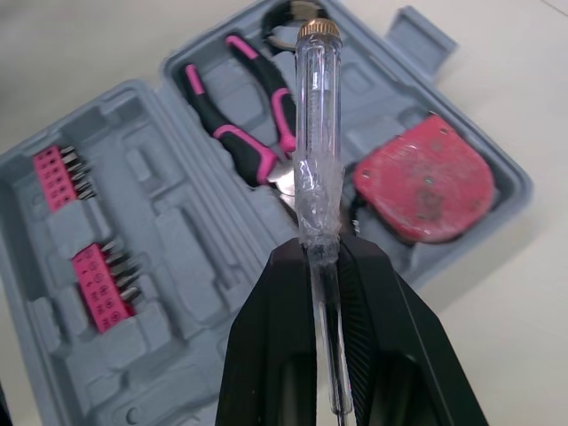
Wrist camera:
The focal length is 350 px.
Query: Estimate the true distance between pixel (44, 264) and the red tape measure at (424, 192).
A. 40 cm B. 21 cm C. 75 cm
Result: B.
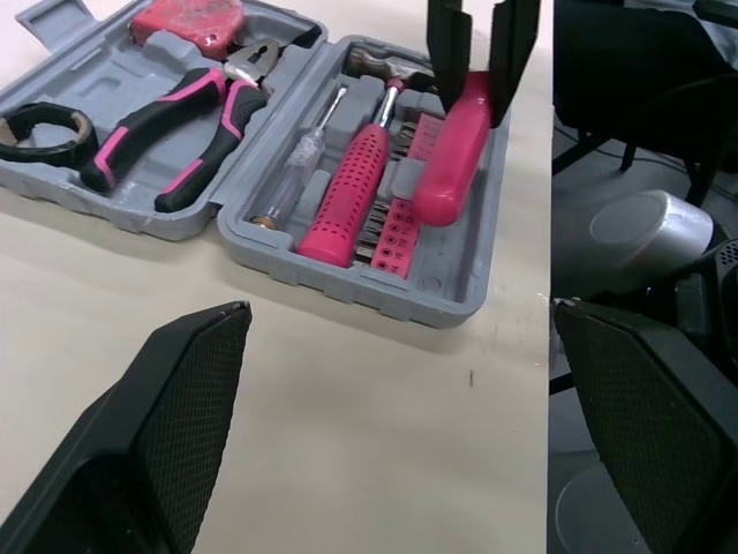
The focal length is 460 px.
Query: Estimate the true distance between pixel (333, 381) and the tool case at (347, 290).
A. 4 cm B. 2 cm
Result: A.
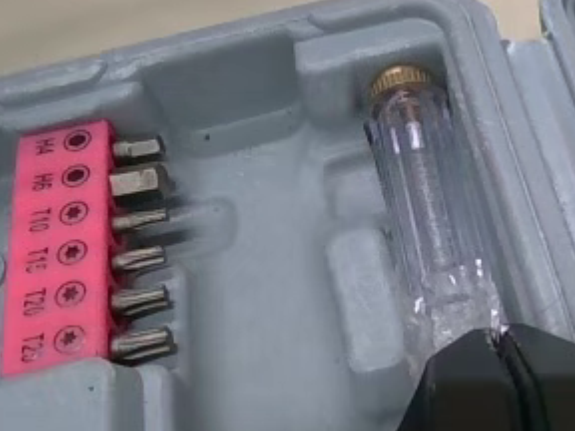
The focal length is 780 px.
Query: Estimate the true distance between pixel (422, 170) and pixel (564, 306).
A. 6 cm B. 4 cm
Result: B.
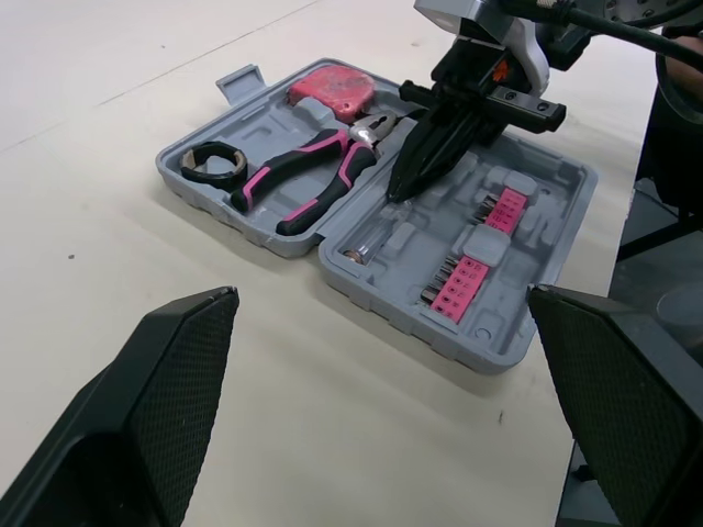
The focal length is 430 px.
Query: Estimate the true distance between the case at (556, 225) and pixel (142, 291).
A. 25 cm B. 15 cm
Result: A.
